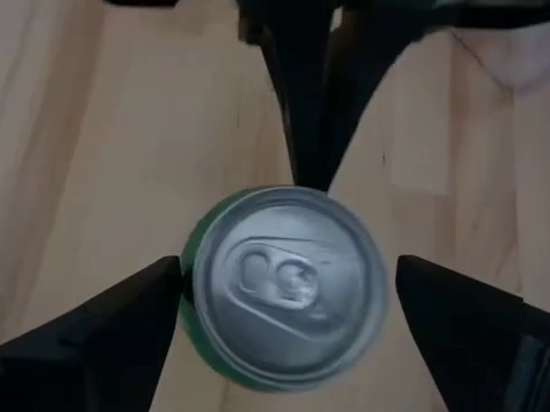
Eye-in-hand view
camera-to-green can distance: 10.4 cm
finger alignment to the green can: left by 0.1 cm and down by 0.6 cm
